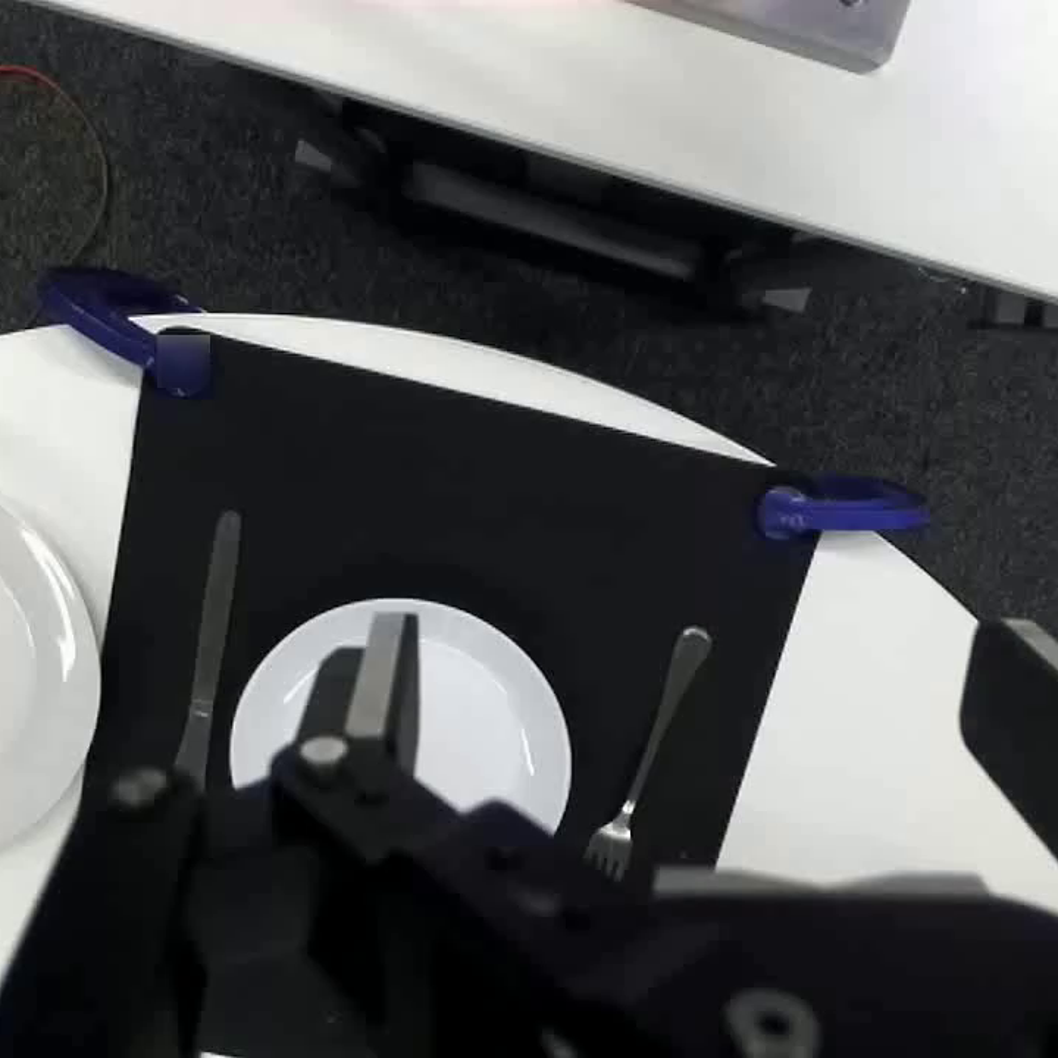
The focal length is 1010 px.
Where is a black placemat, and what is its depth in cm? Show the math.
Location: (412, 490)
Edges: (119, 548), (779, 655)
Span in pixels = √((779 − 119)² + (655 − 548)²) = 669 px
Physical span ≈ 37.2 cm
Depth = focal length × physical span ÷ span in pixels = 1010 × 37.2 ÷ 669 = 56.2 cm
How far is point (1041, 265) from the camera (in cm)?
49.0
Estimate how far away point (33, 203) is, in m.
1.262
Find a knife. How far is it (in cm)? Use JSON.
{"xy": [222, 567], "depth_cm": 55.9}
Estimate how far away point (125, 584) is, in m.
0.566
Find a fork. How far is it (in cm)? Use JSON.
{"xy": [679, 670], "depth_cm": 55.9}
